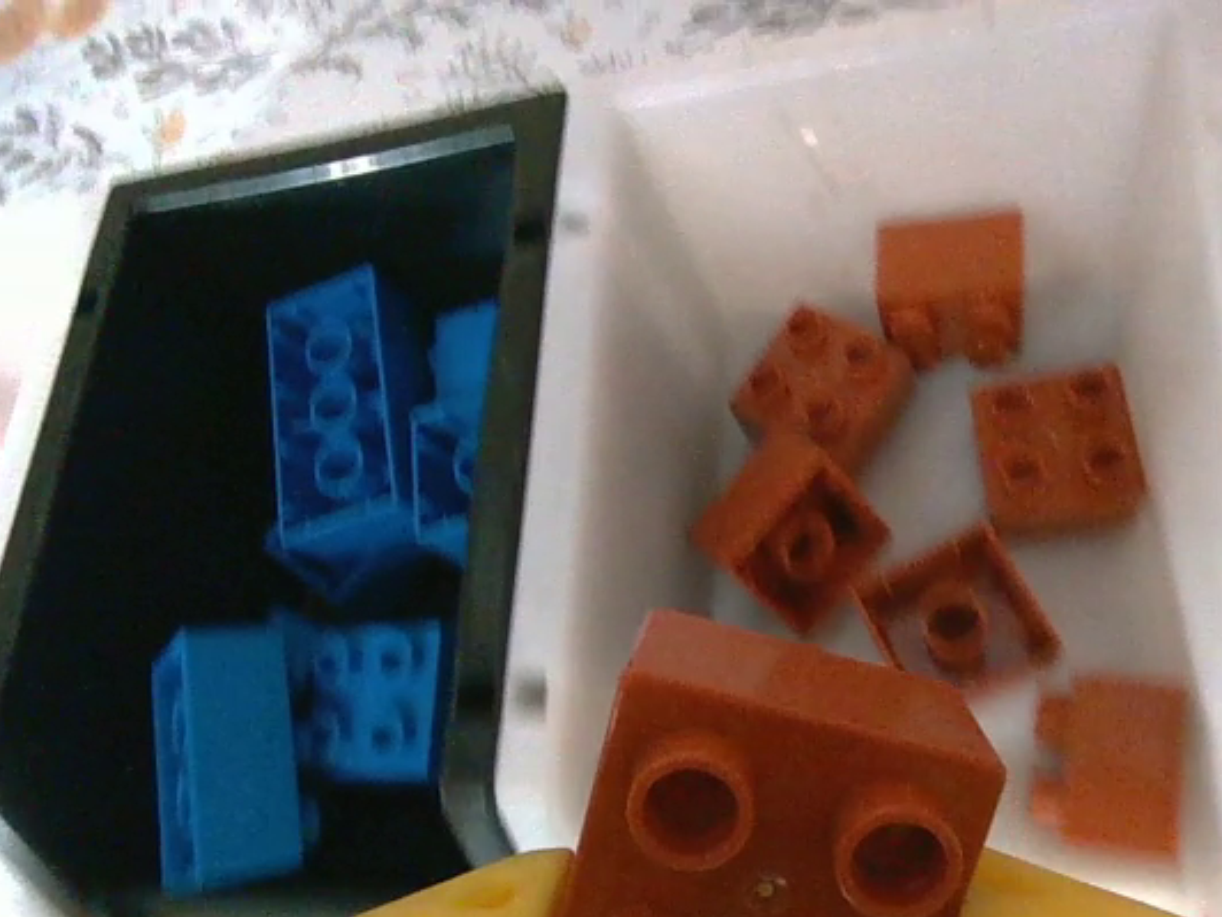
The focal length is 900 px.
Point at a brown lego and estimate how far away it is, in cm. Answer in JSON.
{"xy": [795, 798], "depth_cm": 7.4}
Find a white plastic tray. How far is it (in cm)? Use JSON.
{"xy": [729, 185], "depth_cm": 19.0}
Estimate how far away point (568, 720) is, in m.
0.144
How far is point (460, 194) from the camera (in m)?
0.197
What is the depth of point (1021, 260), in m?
0.191
